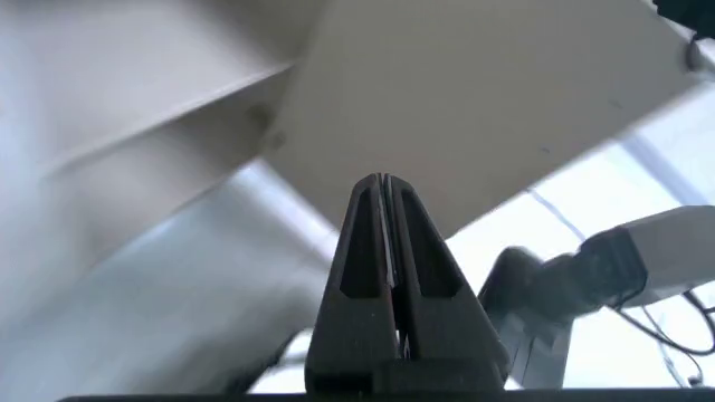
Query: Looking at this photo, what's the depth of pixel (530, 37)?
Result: 416 mm
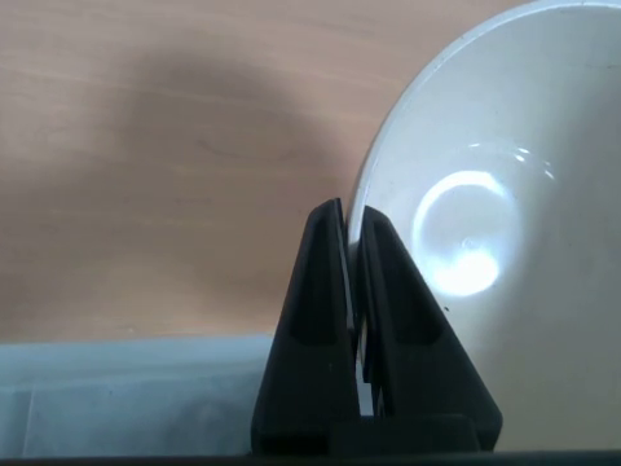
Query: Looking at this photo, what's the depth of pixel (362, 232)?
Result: 103 mm
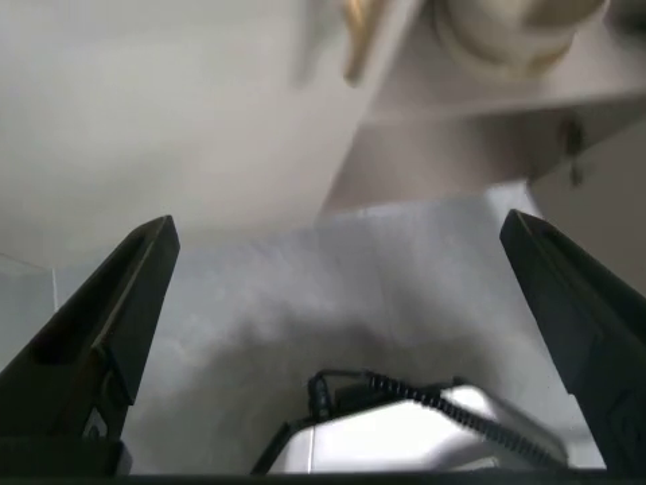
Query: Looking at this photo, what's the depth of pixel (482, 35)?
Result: 384 mm
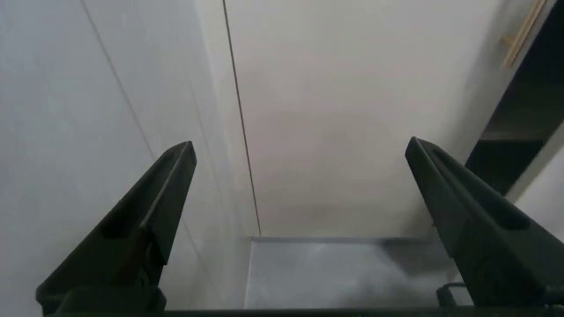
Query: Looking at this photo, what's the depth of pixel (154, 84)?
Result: 220 mm
